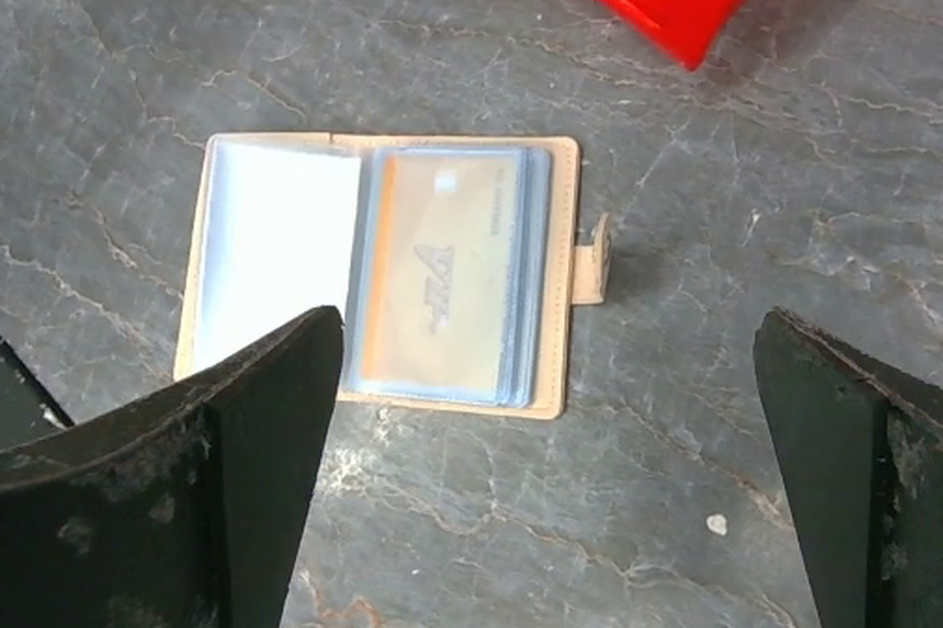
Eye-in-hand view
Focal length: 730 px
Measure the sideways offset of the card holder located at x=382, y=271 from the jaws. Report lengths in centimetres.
6.2 centimeters to the left

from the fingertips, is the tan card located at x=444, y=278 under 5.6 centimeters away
no

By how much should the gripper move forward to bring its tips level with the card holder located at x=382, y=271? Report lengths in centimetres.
8.5 centimeters

